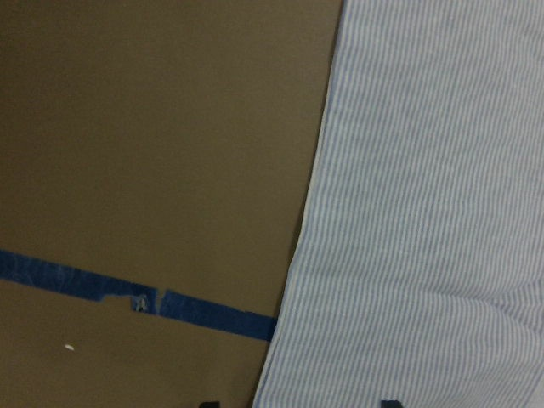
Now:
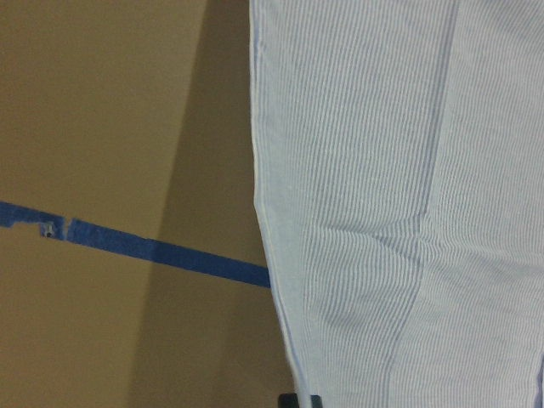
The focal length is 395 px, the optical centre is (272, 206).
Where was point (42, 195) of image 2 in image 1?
[134, 264]
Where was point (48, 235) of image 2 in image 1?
[140, 309]
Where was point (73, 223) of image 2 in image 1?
[167, 295]
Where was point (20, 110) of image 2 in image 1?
[114, 170]
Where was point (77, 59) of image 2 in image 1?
[176, 109]
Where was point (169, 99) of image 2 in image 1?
[273, 152]
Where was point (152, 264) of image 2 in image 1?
[250, 340]
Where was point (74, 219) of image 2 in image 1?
[167, 291]
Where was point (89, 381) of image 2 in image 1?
out of view
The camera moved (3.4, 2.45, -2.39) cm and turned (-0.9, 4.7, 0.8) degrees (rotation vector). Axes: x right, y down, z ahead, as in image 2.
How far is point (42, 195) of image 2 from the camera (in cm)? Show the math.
Match in image 1: (134, 264)
Lens distortion: small
Without the rotation = (134, 264) rotated by (0.9, -4.7, -0.8) degrees = (98, 262)
Parallax in y = 262 - 195 = 67 px
Pixels from centre = 262 - 206 = 56 px
Depth = (focal length * move down - pixels from centre * move ahead) / parallax = (395 * 2.45 - 56 * (-2.39)) / 67 = (967.75 - (-133.84)) / 67 = 1101.59 / 67 = 16.4 cm
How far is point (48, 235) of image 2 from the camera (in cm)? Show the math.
Match in image 1: (140, 309)
Lens distortion: small
Without the rotation = (140, 309) rotated by (0.9, -4.7, -0.8) degrees = (105, 308)
Parallax in y = 308 - 235 = 73 px
Pixels from centre = 308 - 206 = 102 px
Depth = (focal length * move down - pixels from centre * move ahead) / parallax = (395 * 2.45 - 102 * (-2.39)) / 73 = (967.75 - (-243.78)) / 73 = 1211.53 / 73 = 16.6 cm
